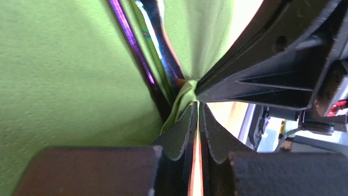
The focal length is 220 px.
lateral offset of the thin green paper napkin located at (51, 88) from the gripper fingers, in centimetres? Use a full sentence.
In the left-right direction, the thin green paper napkin located at (51, 88) is displaced from the claw by 4.9 cm left.
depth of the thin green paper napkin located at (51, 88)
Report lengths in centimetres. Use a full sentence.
The estimated depth of the thin green paper napkin located at (51, 88) from the camera is 7.3 cm.
